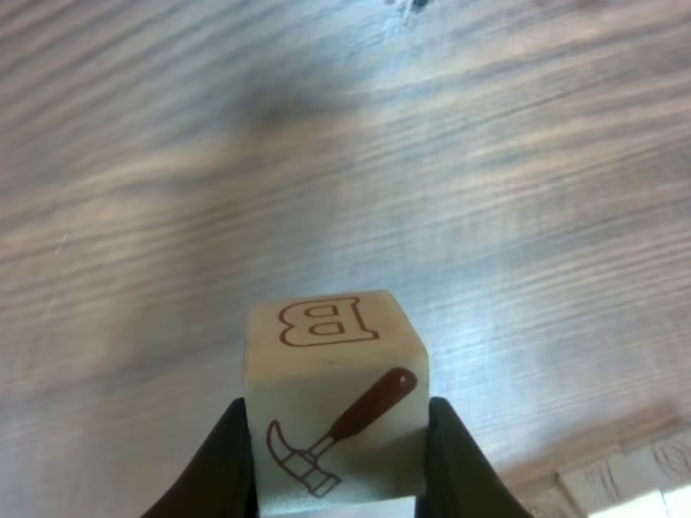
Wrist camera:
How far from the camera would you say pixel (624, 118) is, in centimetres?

17.0

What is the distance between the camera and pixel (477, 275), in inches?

7.4

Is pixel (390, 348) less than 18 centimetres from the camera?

yes

